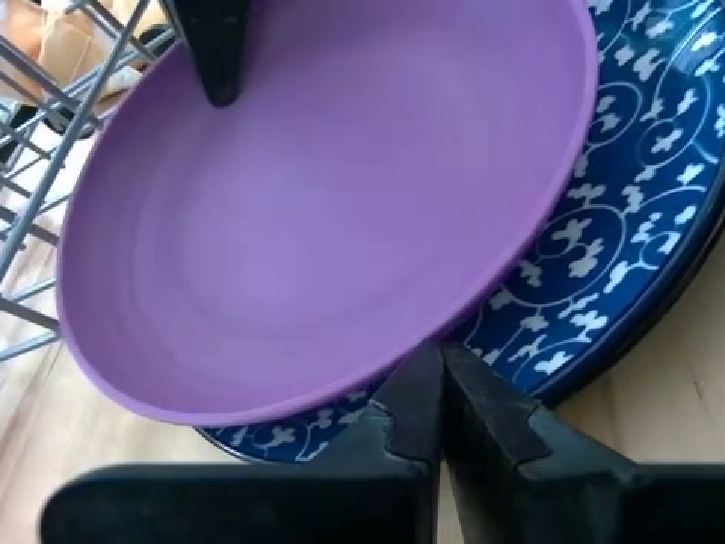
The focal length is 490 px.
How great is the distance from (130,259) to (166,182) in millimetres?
38

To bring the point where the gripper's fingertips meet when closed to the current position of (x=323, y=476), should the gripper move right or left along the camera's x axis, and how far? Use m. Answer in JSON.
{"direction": "left", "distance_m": 0.020}

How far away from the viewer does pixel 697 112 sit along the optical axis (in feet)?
0.358

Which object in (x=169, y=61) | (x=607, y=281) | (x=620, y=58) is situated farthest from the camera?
(x=169, y=61)

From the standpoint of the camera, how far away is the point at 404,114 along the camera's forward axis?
0.179 m

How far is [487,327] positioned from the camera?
12.1 centimetres

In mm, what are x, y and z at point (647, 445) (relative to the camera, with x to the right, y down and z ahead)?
(66, 40, 109)

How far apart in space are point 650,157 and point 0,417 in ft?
1.173

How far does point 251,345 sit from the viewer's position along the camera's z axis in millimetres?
156

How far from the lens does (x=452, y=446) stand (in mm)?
87

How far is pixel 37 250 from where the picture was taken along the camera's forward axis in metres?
0.406

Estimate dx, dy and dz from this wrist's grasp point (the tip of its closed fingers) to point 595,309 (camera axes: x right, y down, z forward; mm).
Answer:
(34, -12, -4)

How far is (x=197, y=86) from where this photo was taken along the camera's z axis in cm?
21.8

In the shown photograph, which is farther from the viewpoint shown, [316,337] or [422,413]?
[316,337]

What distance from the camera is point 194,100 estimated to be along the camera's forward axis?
0.218 metres

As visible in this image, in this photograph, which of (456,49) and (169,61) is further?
(169,61)

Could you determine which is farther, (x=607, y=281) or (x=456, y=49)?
(x=456, y=49)

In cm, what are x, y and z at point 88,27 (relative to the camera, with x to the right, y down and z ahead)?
(-26.0, -23.2, 48.3)

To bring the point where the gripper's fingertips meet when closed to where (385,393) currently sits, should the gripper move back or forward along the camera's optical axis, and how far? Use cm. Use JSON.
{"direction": "back", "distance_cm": 3.1}

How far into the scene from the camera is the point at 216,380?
14.5cm

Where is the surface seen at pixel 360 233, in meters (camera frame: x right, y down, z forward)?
(0.000, -0.013, 0.165)

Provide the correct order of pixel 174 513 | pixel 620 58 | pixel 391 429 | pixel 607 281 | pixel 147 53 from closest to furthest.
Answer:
pixel 174 513 < pixel 391 429 < pixel 607 281 < pixel 620 58 < pixel 147 53

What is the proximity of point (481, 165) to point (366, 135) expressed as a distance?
0.176 ft

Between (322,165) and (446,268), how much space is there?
7.6 centimetres

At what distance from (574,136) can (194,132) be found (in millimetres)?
165

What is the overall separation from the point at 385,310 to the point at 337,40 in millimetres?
124

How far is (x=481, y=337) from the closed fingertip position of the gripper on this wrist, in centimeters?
1.7
